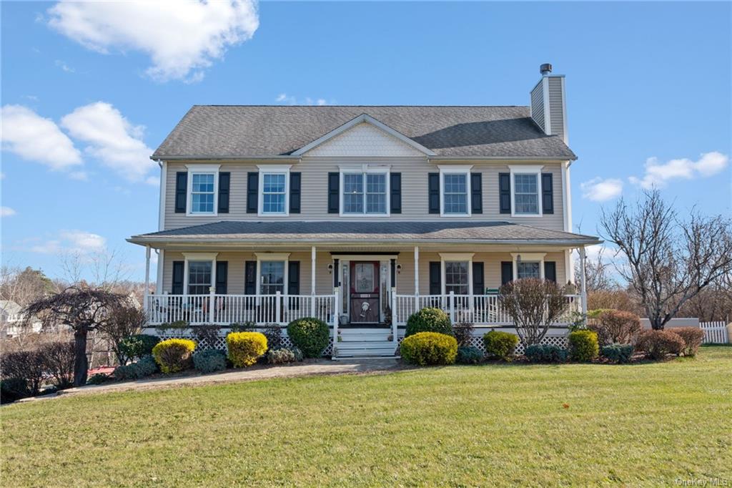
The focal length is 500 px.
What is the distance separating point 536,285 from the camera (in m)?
12.7

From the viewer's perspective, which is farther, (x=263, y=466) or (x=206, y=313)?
(x=206, y=313)

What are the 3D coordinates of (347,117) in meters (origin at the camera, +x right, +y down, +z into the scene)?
(-0.74, -4.91, 19.61)

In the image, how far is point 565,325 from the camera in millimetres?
13859

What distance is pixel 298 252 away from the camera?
16438mm

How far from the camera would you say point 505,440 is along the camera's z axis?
6309 mm

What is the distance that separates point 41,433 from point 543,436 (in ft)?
23.7

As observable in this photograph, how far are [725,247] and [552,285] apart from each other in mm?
11521

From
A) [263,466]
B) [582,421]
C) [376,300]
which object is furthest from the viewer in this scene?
[376,300]

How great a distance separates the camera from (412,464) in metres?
5.70

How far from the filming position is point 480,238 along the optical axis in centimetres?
1454

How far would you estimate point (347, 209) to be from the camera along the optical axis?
16891 millimetres

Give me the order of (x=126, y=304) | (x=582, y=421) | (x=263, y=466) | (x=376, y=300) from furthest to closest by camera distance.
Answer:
(x=376, y=300)
(x=126, y=304)
(x=582, y=421)
(x=263, y=466)

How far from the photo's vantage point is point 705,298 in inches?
1077

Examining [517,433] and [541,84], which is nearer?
[517,433]

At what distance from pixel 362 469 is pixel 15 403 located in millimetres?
8293

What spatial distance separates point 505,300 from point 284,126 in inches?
423

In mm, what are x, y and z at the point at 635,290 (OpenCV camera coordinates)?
(12483, 2166, 23312)

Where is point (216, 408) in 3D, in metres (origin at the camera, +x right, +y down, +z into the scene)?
(-2.45, 2.69, 8.23)

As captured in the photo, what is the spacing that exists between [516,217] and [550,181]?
1.74 m

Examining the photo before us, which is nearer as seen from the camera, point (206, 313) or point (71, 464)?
point (71, 464)

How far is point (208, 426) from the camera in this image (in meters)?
7.32

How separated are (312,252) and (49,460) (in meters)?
9.21
